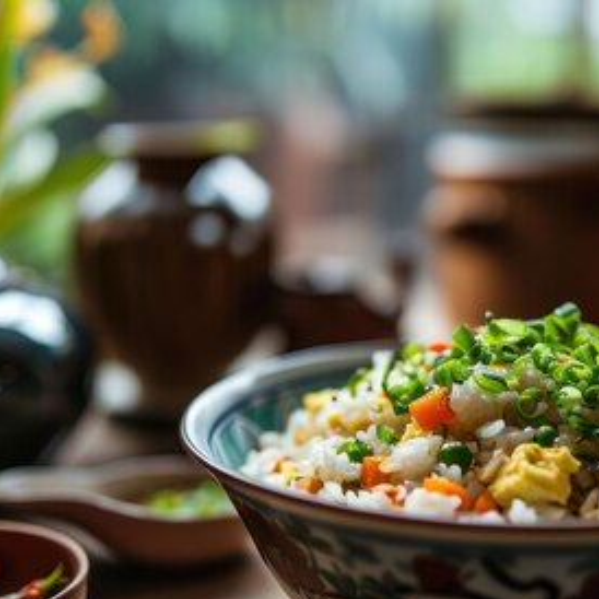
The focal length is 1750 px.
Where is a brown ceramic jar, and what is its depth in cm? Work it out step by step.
Position in the image: (175, 254)
Opposite edges: (169, 416), (182, 123)
Span in the image = sqrt((182 - 169)^2 + (416 - 123)^2) = 293 px
Real span ≈ 12.8 cm
Depth = focal length * real span / span in the image = 1750 * 12.8 / 293 = 76.5 cm
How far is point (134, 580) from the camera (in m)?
0.582
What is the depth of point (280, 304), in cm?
76.8
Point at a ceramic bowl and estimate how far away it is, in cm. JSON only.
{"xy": [536, 571], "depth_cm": 43.0}
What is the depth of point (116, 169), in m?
0.787
